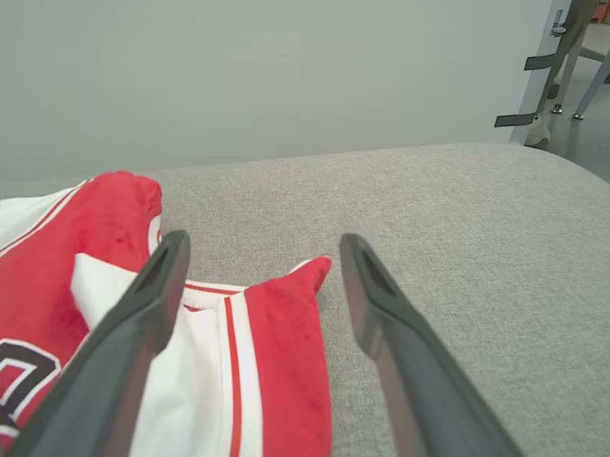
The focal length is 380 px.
The point at column 421, row 200 sits 32.5 cm from the camera.
The point at column 475, row 5 appears at a camera distance of 54.5 cm.
Straight-line distance, the point at column 421, row 200 to the point at column 422, row 73: 35.8 cm.
